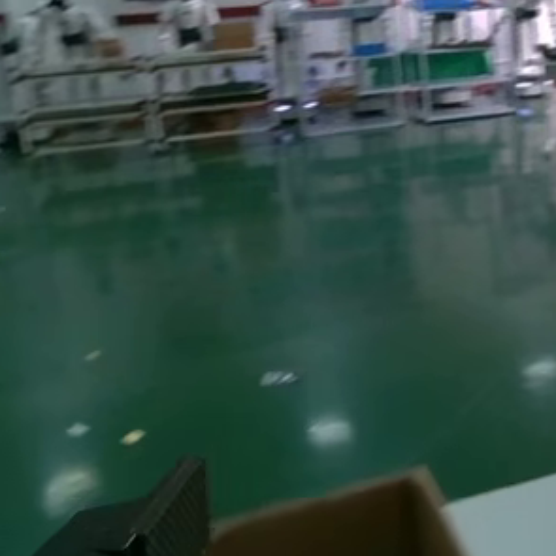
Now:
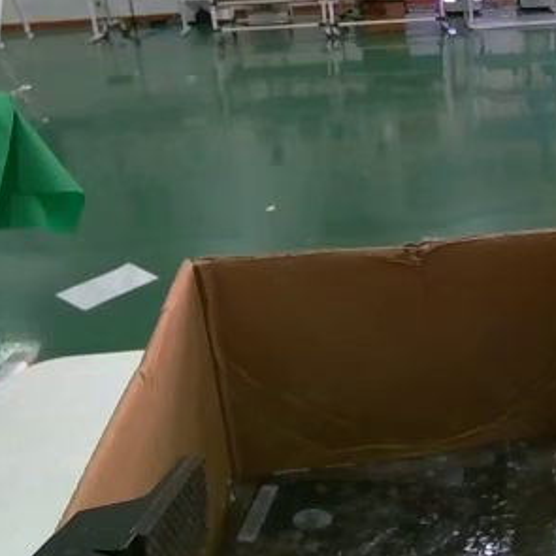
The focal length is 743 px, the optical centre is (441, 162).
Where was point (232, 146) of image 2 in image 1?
[49, 283]
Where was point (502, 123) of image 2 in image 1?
[343, 234]
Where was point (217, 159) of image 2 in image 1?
[31, 301]
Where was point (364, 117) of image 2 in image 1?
[198, 239]
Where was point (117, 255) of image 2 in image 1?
out of view
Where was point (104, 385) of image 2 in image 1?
out of view
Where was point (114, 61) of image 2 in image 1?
out of view
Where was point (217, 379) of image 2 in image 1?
out of view
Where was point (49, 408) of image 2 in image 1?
out of view
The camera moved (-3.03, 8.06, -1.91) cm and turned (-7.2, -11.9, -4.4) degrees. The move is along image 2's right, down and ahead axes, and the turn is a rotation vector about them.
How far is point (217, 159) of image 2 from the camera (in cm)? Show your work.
In image 1: (31, 301)
Lens distortion: too large to triangulate
Estimated depth ≈ 339.6 cm
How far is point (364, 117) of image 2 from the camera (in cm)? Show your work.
In image 1: (198, 239)
Lens distortion: small
With the camera's turn undone = (198, 239) rotated by (7.2, 11.9, 4.4) degrees = (359, 132)
Parallax in y = 132 − 117 = 15 px
Pixels from centre = 132 − 162 = -30 px
Depth = (focal length × move down − pixels from centre × move ahead) ÷ parallax = (743 × 8.06 − (-30) × (-1.91)) ÷ 15 = (5988.58 − 57.3) ÷ 15 = 5931.28 ÷ 15 = 395.4 cm
